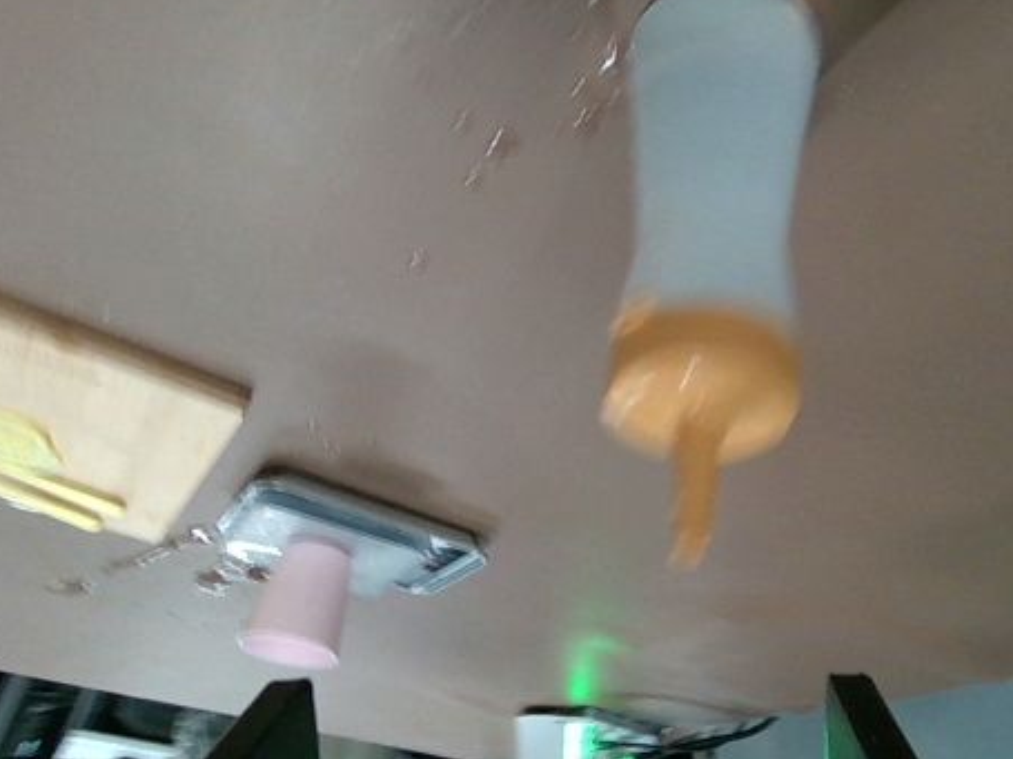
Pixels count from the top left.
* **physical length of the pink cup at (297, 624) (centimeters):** 10
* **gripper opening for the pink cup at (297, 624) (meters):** 0.06
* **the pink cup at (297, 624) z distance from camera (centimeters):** 65
